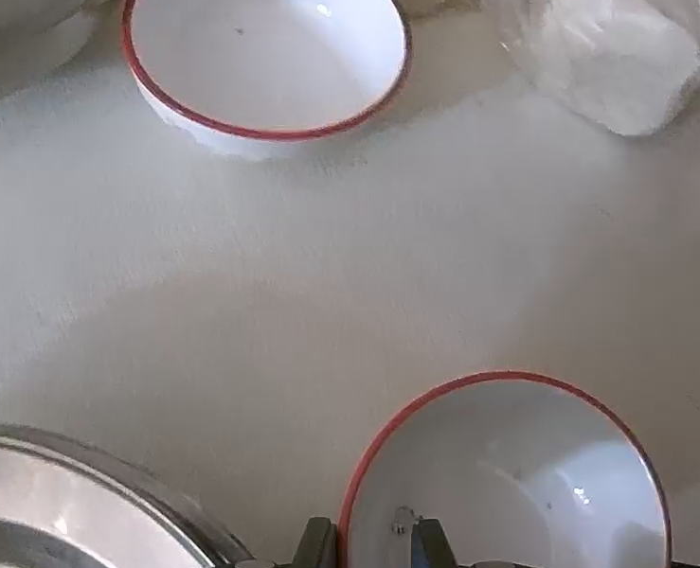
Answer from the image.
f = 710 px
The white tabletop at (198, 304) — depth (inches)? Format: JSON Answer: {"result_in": 8.2}
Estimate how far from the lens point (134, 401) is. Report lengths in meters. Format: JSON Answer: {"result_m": 0.194}
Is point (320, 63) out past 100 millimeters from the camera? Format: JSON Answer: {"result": true}
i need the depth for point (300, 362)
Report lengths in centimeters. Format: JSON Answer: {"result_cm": 21.0}
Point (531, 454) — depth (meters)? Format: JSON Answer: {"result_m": 0.178}
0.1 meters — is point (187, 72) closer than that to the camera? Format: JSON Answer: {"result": false}
